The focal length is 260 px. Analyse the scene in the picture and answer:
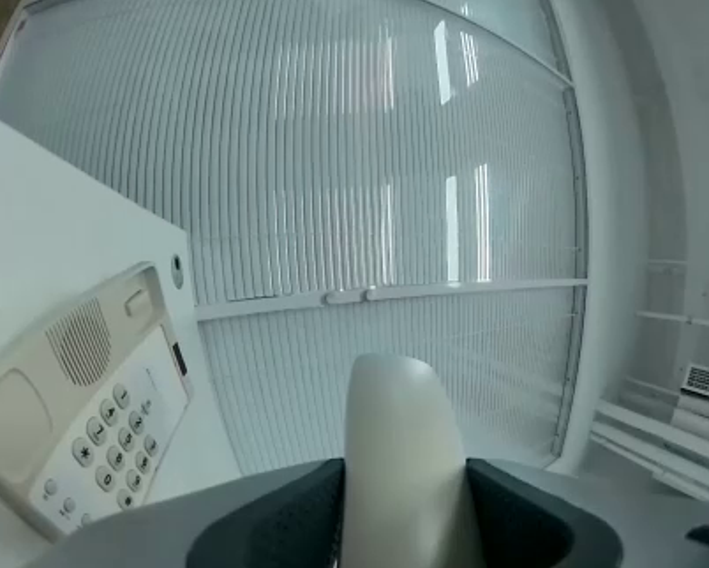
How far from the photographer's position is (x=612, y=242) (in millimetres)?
1136

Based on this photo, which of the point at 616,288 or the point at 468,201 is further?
the point at 616,288

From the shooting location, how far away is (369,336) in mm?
752

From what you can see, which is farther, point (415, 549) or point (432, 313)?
point (432, 313)

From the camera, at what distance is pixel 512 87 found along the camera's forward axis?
90.4cm

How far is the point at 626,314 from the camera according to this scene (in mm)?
1230

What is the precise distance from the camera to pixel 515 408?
96.5 cm

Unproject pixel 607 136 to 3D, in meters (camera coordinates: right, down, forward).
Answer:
(1.463, -0.994, 1.120)

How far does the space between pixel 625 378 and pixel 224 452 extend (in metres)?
2.460

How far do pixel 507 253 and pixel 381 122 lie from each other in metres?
0.624

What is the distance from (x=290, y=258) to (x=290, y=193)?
0.163 m

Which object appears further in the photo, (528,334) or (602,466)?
(602,466)

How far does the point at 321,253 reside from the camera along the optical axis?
2.307 feet

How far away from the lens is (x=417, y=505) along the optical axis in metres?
0.066

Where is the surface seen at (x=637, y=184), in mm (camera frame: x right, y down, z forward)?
(1973, -843, 1266)

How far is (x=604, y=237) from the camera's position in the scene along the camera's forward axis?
110.1cm

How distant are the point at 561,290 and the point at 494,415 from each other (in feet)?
2.255

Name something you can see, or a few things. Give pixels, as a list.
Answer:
- lifted handset (401, 411)
